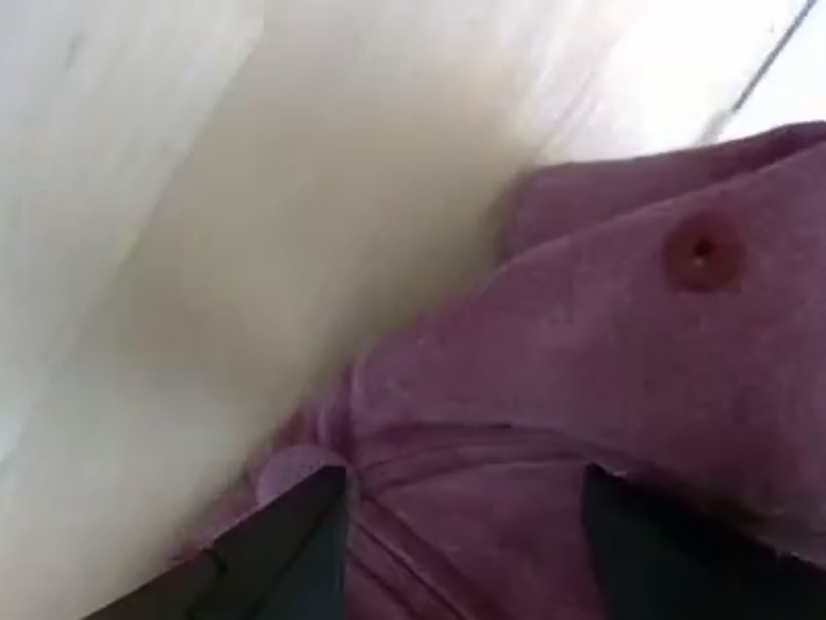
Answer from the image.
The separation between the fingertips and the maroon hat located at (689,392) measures 4.2 centimetres.
